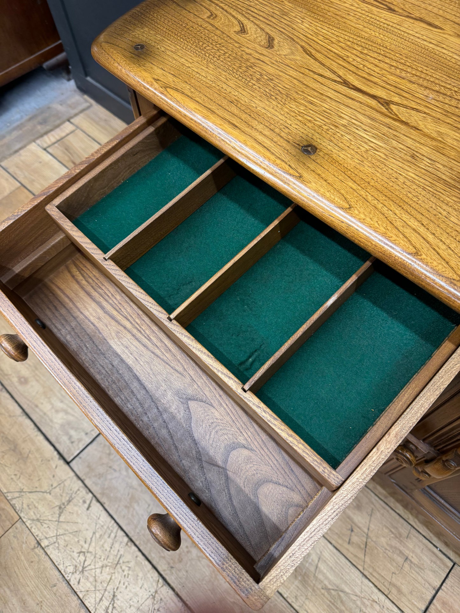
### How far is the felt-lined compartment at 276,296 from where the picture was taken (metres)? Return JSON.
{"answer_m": 0.630}

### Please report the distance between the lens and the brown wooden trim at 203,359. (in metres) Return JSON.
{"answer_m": 0.577}

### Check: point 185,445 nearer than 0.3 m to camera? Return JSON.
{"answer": false}

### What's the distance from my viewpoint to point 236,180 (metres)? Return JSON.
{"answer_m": 0.688}

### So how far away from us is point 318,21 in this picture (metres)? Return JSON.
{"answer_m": 0.593}

